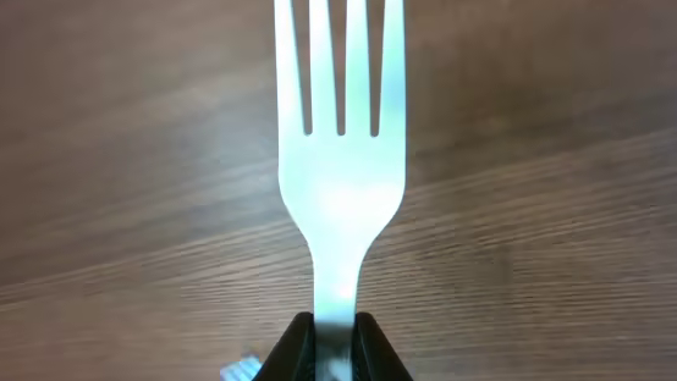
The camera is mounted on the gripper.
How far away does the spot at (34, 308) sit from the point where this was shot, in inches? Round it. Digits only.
8
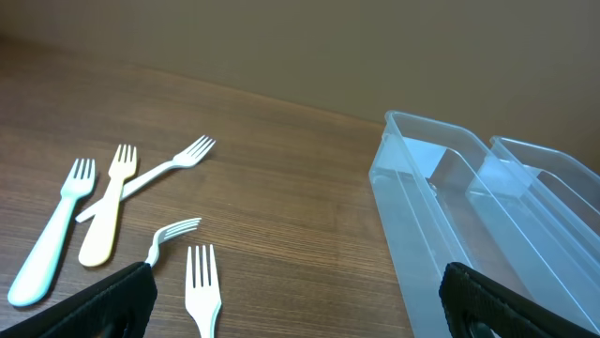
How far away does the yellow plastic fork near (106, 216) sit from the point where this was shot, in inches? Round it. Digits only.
11
